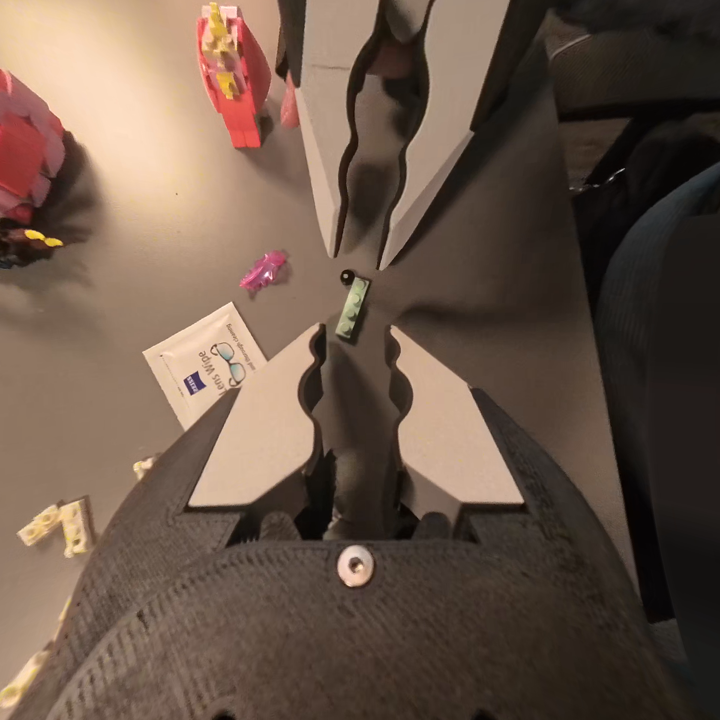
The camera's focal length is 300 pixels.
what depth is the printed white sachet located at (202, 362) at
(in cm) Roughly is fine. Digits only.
15
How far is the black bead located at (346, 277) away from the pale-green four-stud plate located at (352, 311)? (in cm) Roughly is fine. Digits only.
2
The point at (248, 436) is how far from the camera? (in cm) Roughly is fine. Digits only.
8
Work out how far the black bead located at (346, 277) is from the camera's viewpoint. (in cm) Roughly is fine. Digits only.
16
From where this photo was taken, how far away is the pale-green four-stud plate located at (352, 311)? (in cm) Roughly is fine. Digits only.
15
